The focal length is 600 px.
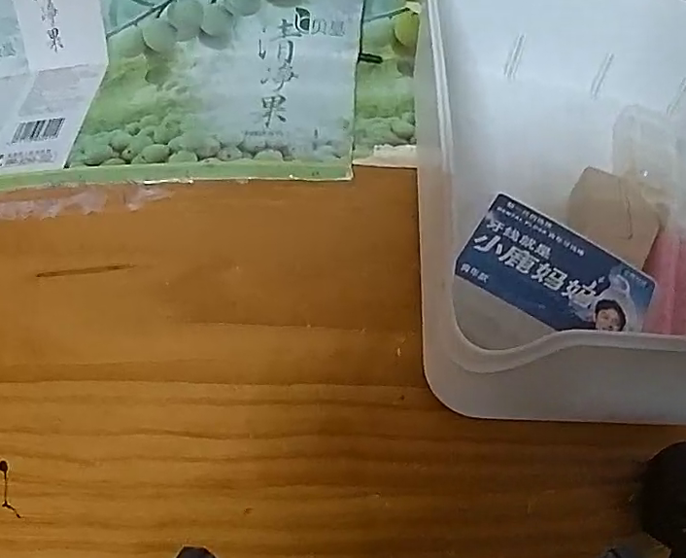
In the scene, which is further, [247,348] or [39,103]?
[39,103]

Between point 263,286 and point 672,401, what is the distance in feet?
0.58

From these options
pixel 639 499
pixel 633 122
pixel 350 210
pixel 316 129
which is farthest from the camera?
pixel 633 122

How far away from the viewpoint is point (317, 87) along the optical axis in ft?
1.10

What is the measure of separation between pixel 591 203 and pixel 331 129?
13.9 cm

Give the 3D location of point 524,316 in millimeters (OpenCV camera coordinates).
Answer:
(68, 13, 218)

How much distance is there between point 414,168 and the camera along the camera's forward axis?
1.003 ft

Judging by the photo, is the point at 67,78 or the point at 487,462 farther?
the point at 67,78

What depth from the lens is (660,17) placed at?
302 mm

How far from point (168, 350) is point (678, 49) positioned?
34.0cm

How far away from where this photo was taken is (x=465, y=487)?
21.5 centimetres

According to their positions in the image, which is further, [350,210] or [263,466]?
[350,210]

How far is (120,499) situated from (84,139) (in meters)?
0.20

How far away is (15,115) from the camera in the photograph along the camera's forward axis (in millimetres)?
323

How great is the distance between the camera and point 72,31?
12.83 inches

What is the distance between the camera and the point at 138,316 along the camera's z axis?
0.817 feet

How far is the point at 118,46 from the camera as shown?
1.113 feet

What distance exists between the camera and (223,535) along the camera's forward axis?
20.0 centimetres

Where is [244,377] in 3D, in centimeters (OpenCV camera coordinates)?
(-4.0, 3.9, 23.6)

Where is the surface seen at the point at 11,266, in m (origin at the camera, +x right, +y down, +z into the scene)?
(-0.162, -0.013, 0.262)

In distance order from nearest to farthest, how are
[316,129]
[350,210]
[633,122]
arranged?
1. [350,210]
2. [316,129]
3. [633,122]

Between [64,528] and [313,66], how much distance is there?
0.918ft

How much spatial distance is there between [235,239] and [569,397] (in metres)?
0.16
